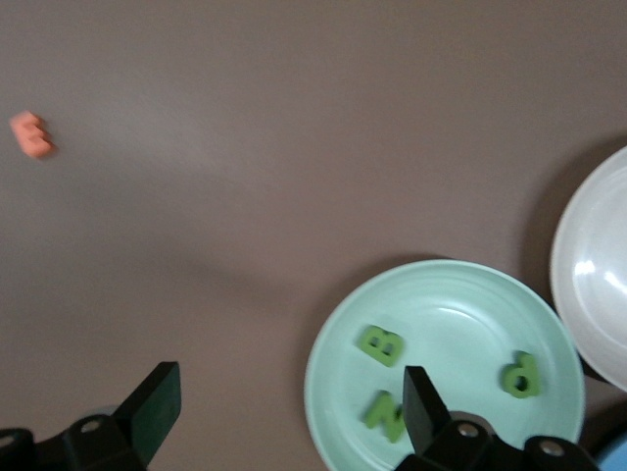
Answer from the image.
Taking depth into account, the spot at pixel (x=123, y=68) and the pinkish-beige plate located at (x=598, y=266) are 0.403 m apart.
Measured in 3D, the distance from the pale green plate located at (x=460, y=305) to the orange letter located at (x=31, y=133) is 0.368 m.
The segment joining the spot at pixel (x=504, y=123) and the spot at pixel (x=117, y=336) has a length of 0.355 m.
In this image, the depth of the pinkish-beige plate located at (x=598, y=266) is roughly 0.283 m.
From the lens, the orange letter located at (x=31, y=133) is about 0.306 m away.
